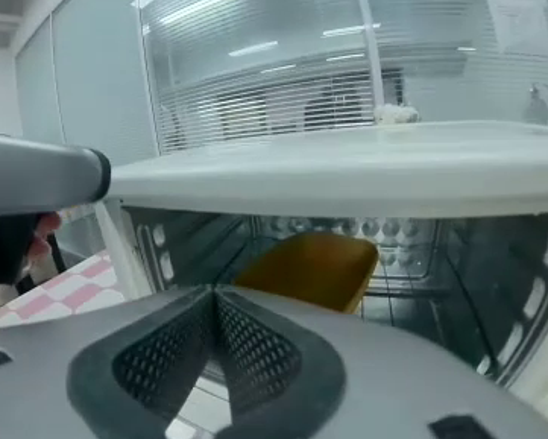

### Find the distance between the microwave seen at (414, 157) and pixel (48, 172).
Straight line: 0.142 m.

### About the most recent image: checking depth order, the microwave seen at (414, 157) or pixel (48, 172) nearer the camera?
I'd say pixel (48, 172).

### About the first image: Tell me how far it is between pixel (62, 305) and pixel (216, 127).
It comes to 0.899 m.

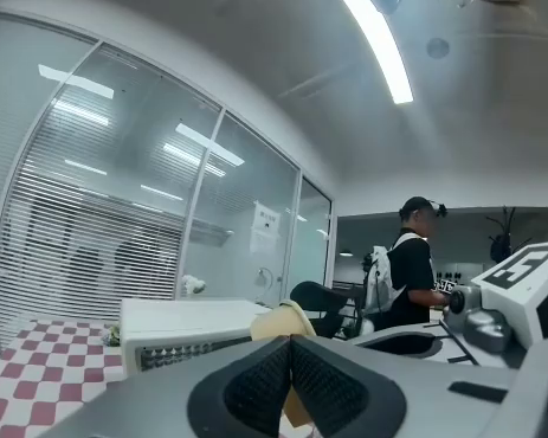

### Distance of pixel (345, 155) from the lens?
It's about 2.768 m away.

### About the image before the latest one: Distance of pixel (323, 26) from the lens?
Close to 0.692 m.

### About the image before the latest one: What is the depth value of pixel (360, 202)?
The depth is 0.101 m.

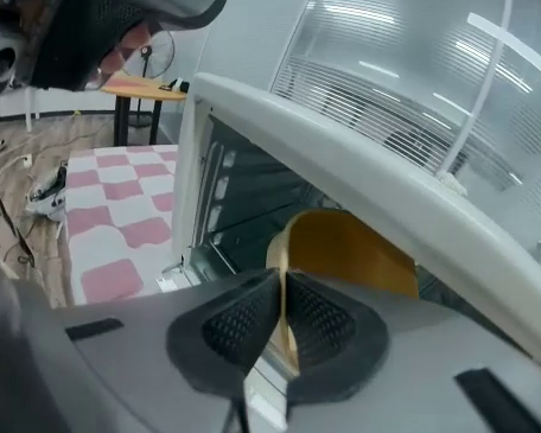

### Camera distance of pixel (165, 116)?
It's 1.994 m away.

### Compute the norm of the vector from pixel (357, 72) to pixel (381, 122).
~0.286 m

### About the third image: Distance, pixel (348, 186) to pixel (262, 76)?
About 1.303 m, straight-line.

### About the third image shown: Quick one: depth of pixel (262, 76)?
I'd estimate 0.980 m.

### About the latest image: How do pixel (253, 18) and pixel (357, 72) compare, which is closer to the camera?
That would be pixel (357, 72).

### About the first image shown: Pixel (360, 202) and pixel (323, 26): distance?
Straight line: 0.935 m.

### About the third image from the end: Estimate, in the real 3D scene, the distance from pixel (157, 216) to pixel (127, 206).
approx 0.038 m

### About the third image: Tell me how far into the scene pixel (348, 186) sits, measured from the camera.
Maybe 0.067 m.

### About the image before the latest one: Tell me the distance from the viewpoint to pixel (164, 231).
Approximately 0.975 m.

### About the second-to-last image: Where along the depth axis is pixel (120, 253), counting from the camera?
The camera is 0.785 m from pixel (120, 253).

